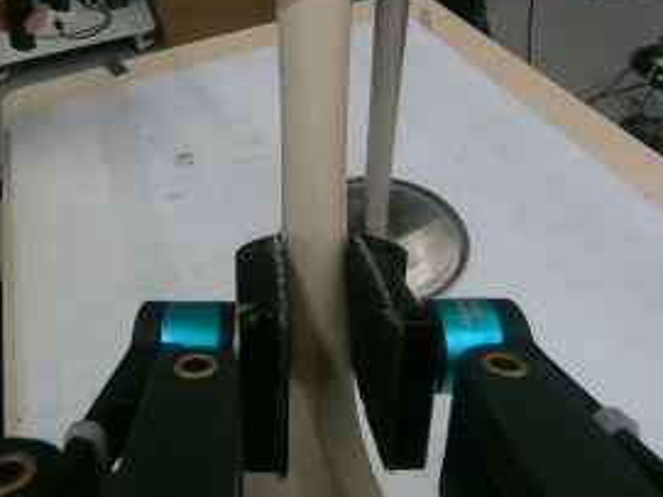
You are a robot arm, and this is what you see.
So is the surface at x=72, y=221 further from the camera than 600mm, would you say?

no

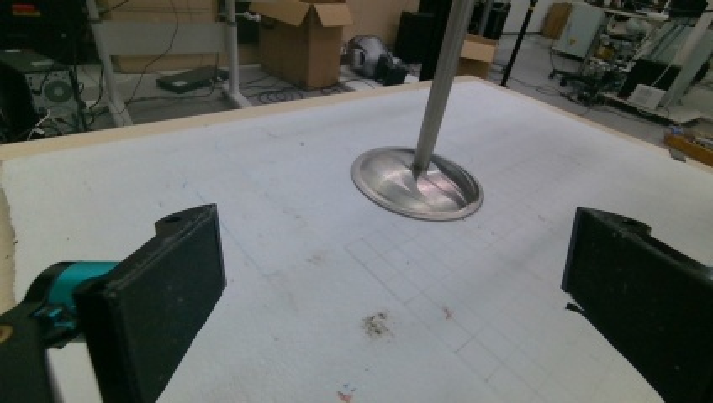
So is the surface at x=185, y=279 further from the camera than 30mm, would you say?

yes

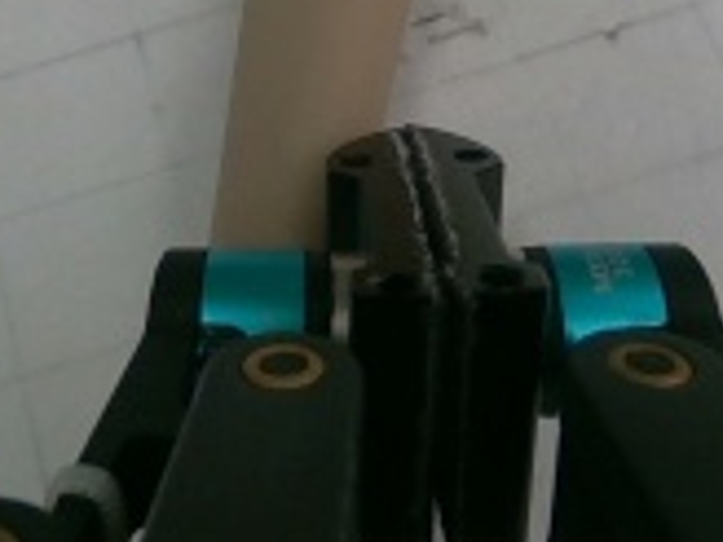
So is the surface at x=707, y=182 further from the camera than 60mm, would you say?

yes

